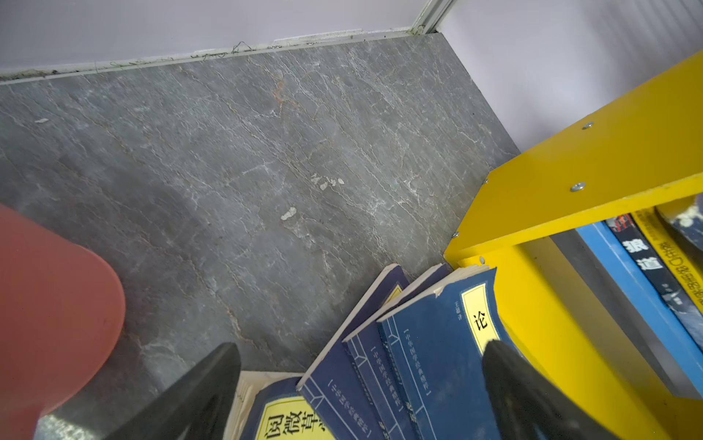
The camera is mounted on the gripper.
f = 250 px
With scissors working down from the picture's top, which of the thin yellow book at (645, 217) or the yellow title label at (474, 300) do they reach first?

the thin yellow book

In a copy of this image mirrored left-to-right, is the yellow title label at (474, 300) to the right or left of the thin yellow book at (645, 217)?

right

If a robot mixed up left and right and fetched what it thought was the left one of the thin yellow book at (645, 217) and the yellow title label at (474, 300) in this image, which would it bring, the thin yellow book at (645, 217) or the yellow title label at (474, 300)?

the thin yellow book

